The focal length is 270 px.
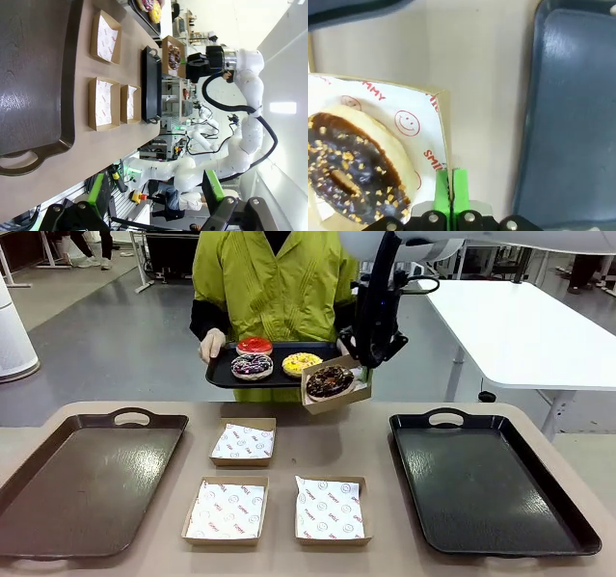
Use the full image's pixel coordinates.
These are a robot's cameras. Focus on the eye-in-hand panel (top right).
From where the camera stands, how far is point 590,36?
0.296 metres

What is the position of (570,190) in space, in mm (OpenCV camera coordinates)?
(171, 117, 392)

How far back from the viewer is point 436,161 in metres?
0.151

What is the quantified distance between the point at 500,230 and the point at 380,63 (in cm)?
27.7

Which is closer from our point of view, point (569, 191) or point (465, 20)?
point (465, 20)

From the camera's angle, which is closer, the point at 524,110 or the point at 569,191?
the point at 524,110

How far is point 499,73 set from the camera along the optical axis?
1.068ft

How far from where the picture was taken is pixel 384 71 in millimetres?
329

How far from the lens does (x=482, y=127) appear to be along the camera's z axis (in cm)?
35.7

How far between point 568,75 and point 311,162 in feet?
0.962

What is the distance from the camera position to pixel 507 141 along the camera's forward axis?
36.5cm

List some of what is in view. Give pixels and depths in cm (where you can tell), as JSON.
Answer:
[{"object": "box wall", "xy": [445, 124]}, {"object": "chocolate donut", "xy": [348, 164], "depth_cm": 14.1}]

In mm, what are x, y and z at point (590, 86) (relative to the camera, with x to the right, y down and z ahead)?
(168, -37, 322)

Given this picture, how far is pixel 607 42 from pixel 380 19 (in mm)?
282

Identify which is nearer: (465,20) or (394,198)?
(394,198)

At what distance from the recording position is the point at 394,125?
0.147 m

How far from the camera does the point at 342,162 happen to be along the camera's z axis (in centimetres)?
14.1

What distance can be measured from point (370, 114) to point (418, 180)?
0.047 meters
